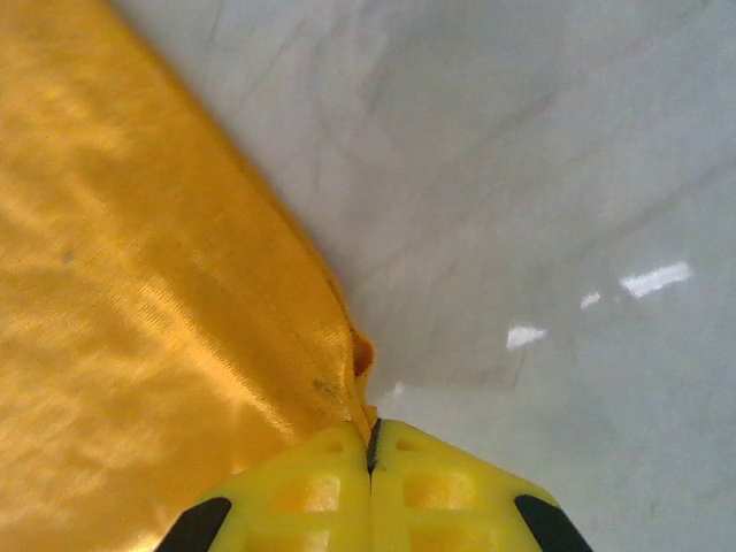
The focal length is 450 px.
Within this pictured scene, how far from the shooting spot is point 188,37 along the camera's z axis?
0.079m

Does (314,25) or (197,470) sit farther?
(197,470)

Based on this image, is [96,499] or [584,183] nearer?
[584,183]

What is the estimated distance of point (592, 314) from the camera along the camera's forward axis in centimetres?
8.6

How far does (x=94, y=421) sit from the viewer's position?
4.47 inches

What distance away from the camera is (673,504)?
101mm

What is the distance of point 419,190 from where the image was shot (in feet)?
0.270

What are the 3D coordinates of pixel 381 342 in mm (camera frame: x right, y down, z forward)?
(4, 14, 98)

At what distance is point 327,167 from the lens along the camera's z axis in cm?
8.4

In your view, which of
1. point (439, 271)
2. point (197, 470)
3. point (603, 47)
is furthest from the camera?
point (197, 470)

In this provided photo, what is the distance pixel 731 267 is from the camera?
0.077 m

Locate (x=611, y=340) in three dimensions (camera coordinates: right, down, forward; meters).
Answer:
(0.048, 0.012, 0.087)

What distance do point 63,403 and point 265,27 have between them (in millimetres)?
101

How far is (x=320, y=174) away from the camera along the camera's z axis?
8.5 cm

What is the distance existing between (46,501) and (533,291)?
0.144 metres

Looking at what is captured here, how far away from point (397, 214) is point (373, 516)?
0.167ft

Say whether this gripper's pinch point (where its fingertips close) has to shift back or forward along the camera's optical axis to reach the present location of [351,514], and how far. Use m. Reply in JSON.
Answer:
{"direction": "back", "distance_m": 0.035}

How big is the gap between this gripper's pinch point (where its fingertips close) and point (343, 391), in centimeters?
1.3

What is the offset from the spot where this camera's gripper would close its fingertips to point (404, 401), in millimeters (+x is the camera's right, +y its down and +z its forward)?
(8, -7, 11)

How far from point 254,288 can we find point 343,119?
0.038 m

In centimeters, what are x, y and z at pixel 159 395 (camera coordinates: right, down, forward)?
(-4.9, 2.8, 10.8)

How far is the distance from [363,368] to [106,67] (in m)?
0.076

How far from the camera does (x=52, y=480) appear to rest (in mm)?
124

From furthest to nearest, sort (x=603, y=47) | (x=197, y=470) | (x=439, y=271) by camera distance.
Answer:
(x=197, y=470), (x=439, y=271), (x=603, y=47)

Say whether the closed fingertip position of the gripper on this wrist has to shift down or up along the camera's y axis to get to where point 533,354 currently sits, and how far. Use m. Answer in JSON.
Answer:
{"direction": "up", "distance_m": 0.019}

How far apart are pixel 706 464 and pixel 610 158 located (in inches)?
2.79
